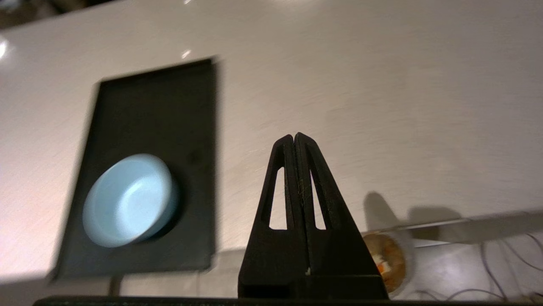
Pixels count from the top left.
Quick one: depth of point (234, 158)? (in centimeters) 42 cm.
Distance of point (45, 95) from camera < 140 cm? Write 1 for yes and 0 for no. 1
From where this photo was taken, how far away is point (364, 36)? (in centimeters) That's 47 cm.
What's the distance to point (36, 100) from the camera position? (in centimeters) The depth is 58 cm.
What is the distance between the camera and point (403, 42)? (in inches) 18 in from the camera.
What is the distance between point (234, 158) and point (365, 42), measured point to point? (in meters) The distance is about 0.30 m.
